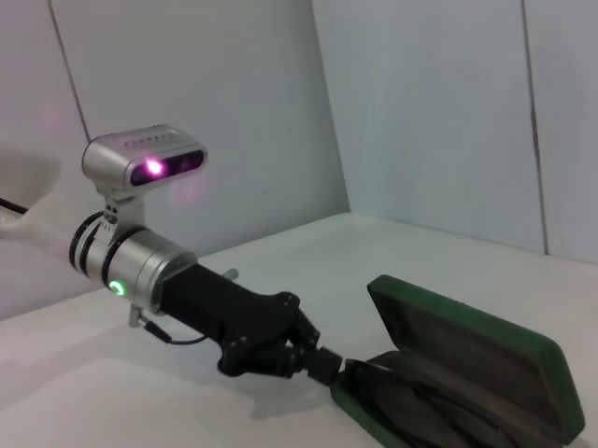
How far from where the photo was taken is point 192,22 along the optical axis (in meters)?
0.80

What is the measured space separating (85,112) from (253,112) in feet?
0.80

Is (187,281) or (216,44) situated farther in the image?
(216,44)

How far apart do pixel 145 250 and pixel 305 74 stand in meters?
0.57

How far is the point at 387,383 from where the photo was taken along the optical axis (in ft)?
1.27

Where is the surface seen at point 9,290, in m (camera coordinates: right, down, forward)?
(-0.382, 0.084, 0.740)

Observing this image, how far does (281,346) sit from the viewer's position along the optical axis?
38.6 cm

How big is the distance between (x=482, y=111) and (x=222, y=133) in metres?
0.39

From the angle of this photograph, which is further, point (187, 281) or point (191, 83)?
point (191, 83)

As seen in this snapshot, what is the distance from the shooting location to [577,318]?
466 millimetres

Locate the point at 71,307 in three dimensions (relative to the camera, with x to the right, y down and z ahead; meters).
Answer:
(-0.301, 0.106, 0.734)

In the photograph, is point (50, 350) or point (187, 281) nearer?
point (187, 281)

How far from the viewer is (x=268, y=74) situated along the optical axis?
0.87 m

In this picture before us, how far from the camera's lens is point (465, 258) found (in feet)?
2.10

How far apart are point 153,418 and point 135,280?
12.0 cm

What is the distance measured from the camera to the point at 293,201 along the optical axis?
935 millimetres

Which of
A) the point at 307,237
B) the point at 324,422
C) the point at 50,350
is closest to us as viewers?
the point at 324,422

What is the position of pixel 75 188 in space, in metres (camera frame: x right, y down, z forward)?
(-0.308, -0.050, 0.765)

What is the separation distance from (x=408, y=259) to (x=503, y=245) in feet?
0.36

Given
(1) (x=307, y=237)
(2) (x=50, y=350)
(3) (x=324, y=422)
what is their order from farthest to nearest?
(1) (x=307, y=237)
(2) (x=50, y=350)
(3) (x=324, y=422)

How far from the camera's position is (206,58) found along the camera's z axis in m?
0.82

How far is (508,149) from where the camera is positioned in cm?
60.7

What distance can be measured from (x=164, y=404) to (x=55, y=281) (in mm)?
381
